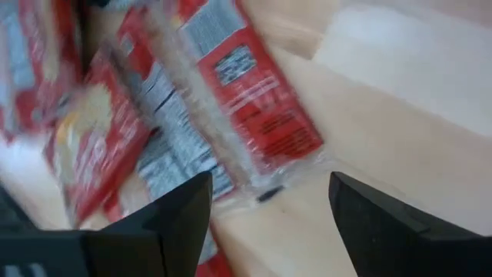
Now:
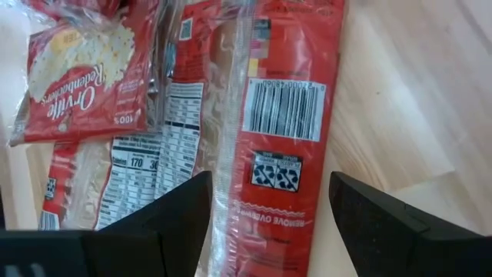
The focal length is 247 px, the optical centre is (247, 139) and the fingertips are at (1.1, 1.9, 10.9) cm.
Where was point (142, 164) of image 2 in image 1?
[165, 162]
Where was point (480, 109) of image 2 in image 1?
out of view
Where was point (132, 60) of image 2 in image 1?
[113, 98]
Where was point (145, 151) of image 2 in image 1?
[162, 152]
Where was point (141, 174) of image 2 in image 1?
[169, 170]
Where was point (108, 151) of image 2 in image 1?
[138, 175]
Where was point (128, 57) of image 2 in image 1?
[109, 98]
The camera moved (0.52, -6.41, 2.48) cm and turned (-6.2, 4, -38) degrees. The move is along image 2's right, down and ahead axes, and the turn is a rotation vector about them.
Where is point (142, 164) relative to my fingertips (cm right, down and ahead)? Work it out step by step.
Same point in image 1: (165, 162)
Lens distortion: small
Corrected for the turn = (165, 162) rotated by (6.2, -4, 38) degrees = (158, 75)
Parallax in y = 75 - 164 = -89 px
Pixels from centre = 75 - 139 = -64 px
Depth = (focal length * move down - pixels from centre * move ahead) / parallax = (247 * (-6.41) - (-64) * 2.48) / (-89) = (-1583.27 - (-158.72)) / (-89) = -1424.55 / (-89) = 16.0 cm
Right of the camera = (x - centre x) * depth / focal length = (142 - 247) * 16.0 / 247 = -6.8 cm
Down from the camera = (y - centre y) * depth / focal length = (164 - 139) * 16.0 / 247 = 1.6 cm
From the fingertips = (right, down, depth) - fingertips = (-6.8, 1.6, 16.0) - (1.1, 1.9, 10.9) = (-7.9, -0.3, 5.1) cm
If I closed now, would that point be between the fingertips? no
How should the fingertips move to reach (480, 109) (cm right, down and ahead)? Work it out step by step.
Same point in image 1: out of view, so can't triangulate
Depth by eye ≈ 10.8 cm
Right of the camera = (x - centre x) * depth / focal length = (480 - 247) * 10.8 / 247 = 10.2 cm
Down from the camera = (y - centre y) * depth / focal length = (109 - 139) * 10.8 / 247 = -1.3 cm
From the fingertips = (right, down, depth) - fingertips = (10.2, -1.3, 10.8) - (1.1, 1.9, 10.9) = (9.1, -3.2, -0.1) cm
If I closed now, would that point be between the fingertips? no
